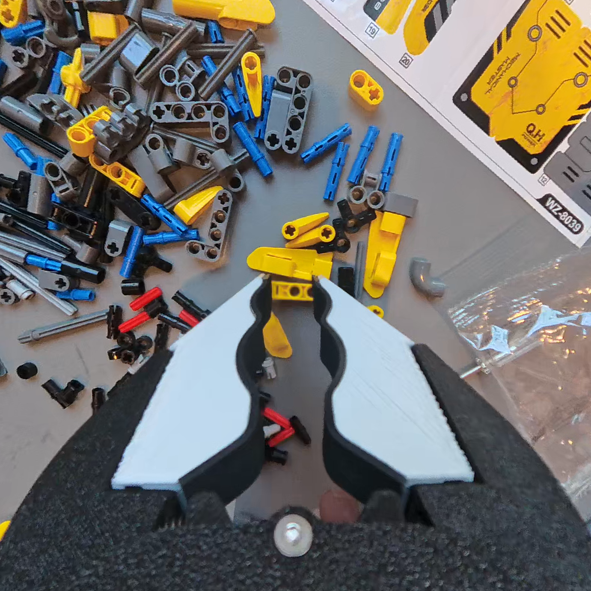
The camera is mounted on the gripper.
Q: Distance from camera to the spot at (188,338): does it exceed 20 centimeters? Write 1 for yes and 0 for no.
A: 0
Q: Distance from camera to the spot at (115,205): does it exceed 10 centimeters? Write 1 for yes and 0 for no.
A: 1
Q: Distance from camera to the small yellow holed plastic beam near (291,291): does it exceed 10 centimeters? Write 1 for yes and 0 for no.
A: 1
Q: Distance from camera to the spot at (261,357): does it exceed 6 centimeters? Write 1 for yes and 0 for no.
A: 1
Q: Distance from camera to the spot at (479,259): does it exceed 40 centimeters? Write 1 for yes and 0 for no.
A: 0
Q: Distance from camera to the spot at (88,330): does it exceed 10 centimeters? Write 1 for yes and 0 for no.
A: 1
